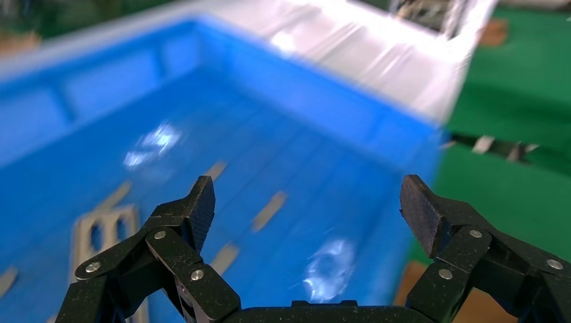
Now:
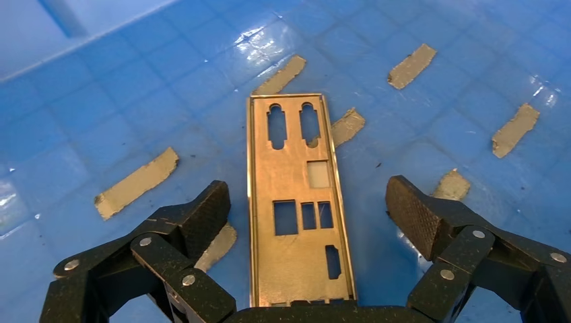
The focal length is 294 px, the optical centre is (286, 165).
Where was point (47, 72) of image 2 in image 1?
out of view
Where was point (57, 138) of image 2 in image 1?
out of view
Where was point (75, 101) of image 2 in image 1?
out of view
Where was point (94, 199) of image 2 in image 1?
out of view
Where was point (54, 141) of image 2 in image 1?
out of view
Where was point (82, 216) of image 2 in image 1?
out of view
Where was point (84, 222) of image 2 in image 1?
out of view
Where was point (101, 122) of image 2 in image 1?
out of view
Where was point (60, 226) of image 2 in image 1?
out of view
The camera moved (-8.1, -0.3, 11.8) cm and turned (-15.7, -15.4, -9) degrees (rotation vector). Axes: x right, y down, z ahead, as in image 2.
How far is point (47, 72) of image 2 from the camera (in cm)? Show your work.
Match in image 1: out of view, so can't triangulate
Depth ≈ 24.0 cm
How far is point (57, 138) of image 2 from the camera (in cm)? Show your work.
Match in image 1: out of view, so can't triangulate
Depth ≈ 21.0 cm
